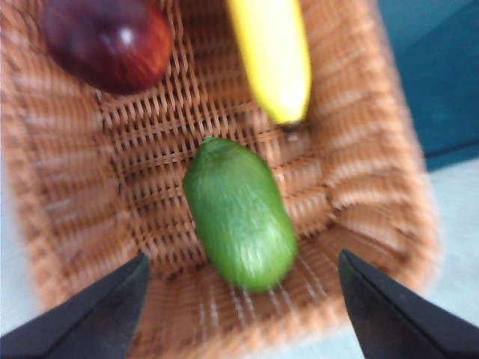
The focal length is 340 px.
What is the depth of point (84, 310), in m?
0.08
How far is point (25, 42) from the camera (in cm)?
17.3
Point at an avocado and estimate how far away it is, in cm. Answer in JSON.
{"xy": [245, 231], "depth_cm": 16.2}
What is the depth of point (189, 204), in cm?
17.9
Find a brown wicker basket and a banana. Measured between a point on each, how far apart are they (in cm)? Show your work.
Brown wicker basket: at (99, 160), depth ~ 20.5 cm
Banana: at (268, 26), depth ~ 18.2 cm
Difference across the image ~ 12.2 cm
Depth difference = 20.5 - 18.2 = 2.3 cm
Total distance = sqrt(difference across the image**2 + depth difference**2) = sqrt(12.2**2 + 2.3**2) = 12.4 cm
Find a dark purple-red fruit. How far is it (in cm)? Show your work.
Location: (110, 43)
Opposite edges: (48, 46), (171, 46)
Size in pixels = 171 - 48 = 123 px
True size ~ 6.0 cm
Distance = focal length * true size / size in pixels = 340 * 6.0 / 123 = 16.6 cm
